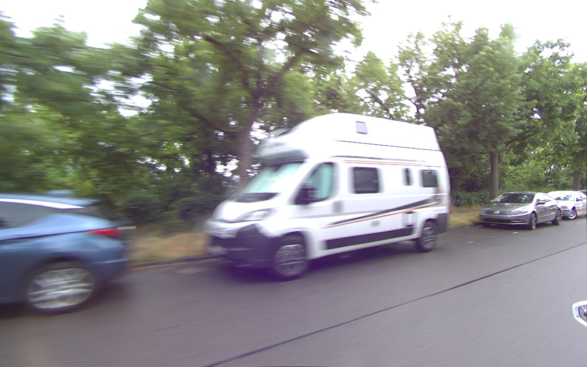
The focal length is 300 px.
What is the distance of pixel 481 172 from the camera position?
74.1 feet

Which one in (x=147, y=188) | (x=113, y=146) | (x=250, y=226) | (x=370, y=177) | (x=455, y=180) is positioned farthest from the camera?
(x=455, y=180)

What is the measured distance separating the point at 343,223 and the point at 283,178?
1.42 metres

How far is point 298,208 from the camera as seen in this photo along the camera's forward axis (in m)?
5.14

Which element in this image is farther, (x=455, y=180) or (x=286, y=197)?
(x=455, y=180)

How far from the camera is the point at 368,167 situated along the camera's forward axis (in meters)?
6.30

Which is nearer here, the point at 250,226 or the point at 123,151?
the point at 250,226

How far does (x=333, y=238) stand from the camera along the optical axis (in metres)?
5.62

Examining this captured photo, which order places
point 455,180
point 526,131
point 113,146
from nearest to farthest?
point 113,146
point 526,131
point 455,180

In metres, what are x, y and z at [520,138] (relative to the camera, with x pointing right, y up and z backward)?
(12.99, 2.61, -17.37)

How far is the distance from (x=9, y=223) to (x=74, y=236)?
66 cm

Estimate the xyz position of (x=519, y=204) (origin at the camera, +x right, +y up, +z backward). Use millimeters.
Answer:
(8611, -682, -11571)

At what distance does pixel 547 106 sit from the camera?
50.3 feet

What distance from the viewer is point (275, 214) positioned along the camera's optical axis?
4.90 m

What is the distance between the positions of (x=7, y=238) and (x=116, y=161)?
8520 millimetres

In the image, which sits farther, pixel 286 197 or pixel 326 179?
pixel 326 179

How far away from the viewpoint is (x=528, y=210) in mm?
11695

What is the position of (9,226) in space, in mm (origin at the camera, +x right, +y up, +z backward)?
(-3325, -452, -3490)

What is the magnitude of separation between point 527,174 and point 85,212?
3836 cm

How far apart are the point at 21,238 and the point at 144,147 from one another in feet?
27.8

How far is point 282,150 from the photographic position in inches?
222

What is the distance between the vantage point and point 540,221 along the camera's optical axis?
13155mm

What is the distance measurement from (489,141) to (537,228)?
6393 mm
